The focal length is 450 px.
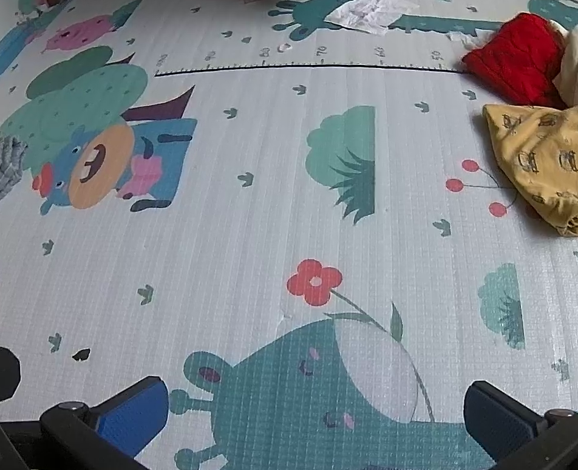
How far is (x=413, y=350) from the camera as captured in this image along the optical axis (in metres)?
0.44

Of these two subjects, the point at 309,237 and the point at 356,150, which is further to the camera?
the point at 356,150

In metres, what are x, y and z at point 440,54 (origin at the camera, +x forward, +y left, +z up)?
(0.712, -0.256, 0.318)

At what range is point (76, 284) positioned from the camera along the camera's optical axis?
0.53 meters

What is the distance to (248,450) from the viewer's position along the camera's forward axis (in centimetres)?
40.3

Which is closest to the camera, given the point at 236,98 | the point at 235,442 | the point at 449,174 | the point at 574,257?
the point at 235,442

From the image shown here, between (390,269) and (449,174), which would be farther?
(449,174)

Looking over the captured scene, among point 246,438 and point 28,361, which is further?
point 28,361

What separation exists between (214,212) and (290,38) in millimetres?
401

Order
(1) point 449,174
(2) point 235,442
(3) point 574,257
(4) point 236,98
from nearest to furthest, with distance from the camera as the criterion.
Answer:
(2) point 235,442, (3) point 574,257, (1) point 449,174, (4) point 236,98

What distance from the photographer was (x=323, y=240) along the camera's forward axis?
20.75 inches

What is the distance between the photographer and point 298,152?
0.61 meters

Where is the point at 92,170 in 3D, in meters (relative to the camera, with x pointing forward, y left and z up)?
(0.646, 0.301, 0.103)

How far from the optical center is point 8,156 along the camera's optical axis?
632mm

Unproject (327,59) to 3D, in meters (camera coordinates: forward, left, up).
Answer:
(0.726, -0.062, 0.298)

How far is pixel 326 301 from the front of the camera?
48.3 cm

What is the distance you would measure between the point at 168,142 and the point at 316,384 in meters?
0.42

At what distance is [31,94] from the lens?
2.672 feet

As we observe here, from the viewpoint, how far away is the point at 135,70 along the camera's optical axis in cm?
78.4

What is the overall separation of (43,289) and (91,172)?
0.652ft

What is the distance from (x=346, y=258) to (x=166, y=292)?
21.2cm

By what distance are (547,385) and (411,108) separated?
429mm

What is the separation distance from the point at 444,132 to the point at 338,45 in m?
0.27
